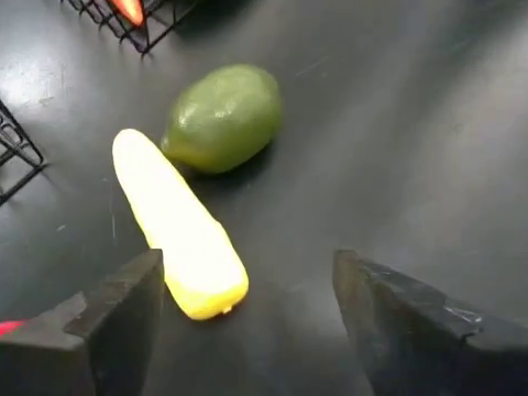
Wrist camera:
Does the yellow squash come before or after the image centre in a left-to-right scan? Before
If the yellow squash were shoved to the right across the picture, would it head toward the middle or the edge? The middle
